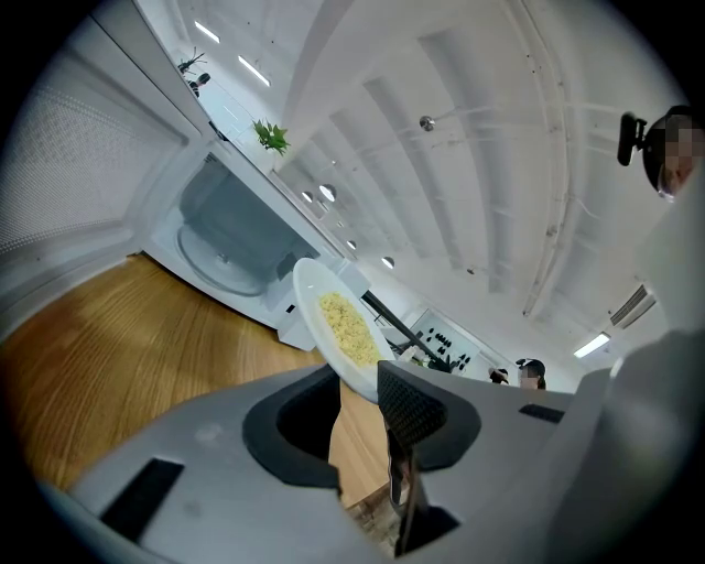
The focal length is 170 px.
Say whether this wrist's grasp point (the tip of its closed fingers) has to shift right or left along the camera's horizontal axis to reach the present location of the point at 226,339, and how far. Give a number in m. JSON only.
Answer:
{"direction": "left", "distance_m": 0.235}

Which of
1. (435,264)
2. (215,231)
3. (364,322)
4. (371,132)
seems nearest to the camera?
(364,322)

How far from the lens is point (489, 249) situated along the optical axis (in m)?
3.028

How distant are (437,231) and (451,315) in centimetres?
247.0

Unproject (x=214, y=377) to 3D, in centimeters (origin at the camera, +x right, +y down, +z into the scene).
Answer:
(-19.5, 13.2, 16.8)

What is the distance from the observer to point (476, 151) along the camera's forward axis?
67.84 inches

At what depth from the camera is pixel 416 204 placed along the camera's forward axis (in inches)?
147.80

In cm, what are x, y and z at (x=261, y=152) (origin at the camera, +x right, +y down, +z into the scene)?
(-19.7, -26.9, 26.8)

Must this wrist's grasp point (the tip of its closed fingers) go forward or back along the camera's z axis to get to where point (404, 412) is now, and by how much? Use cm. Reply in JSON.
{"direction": "back", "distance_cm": 3.4}

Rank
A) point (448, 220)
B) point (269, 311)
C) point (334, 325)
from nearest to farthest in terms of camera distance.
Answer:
point (334, 325)
point (269, 311)
point (448, 220)

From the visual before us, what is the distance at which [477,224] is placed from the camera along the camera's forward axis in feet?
9.216

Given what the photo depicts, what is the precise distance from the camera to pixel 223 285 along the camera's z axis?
0.270 meters

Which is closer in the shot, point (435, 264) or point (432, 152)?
point (432, 152)

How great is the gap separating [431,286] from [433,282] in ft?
0.547

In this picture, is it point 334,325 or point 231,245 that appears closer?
point 334,325

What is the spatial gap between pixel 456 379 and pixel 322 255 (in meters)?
0.316

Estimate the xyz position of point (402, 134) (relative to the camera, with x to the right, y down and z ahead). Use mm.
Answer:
(844, -2664, 2391)

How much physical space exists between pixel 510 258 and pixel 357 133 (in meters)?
4.180

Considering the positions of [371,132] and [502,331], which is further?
[502,331]

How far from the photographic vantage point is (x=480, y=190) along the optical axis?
2189 millimetres

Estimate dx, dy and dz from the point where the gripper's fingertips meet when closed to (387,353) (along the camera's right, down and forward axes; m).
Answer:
(0.023, 0.018, 0.046)

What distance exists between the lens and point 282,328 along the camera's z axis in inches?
13.88

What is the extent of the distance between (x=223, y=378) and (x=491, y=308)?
5.439 m

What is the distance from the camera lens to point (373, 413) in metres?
0.377

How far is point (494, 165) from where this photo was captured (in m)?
1.689

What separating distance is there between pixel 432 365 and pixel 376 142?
14.603ft

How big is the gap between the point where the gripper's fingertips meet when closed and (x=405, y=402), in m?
0.041
